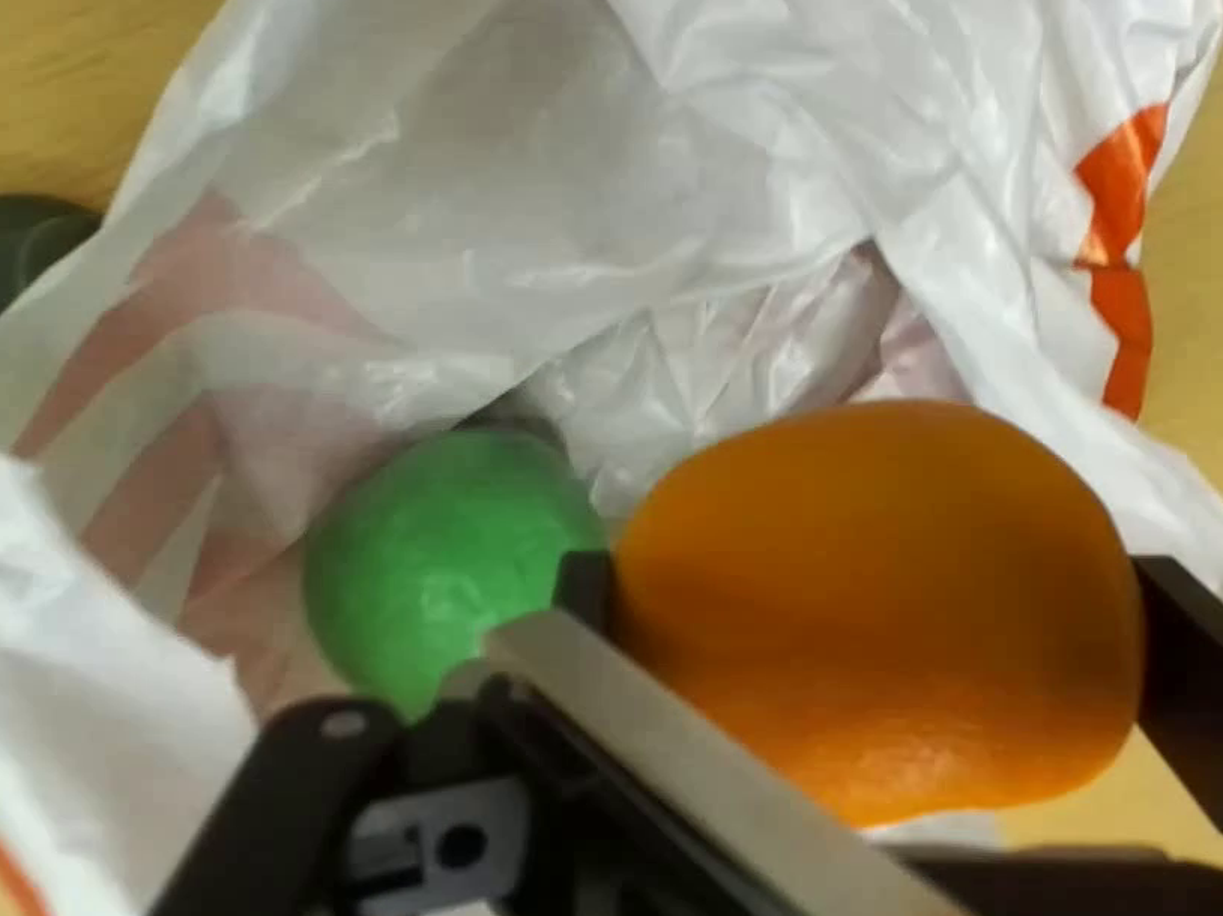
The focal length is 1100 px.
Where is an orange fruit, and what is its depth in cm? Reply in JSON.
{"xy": [881, 587], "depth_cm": 13.0}
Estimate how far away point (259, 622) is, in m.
0.266
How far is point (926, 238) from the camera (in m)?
0.229
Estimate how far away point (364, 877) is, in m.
0.104
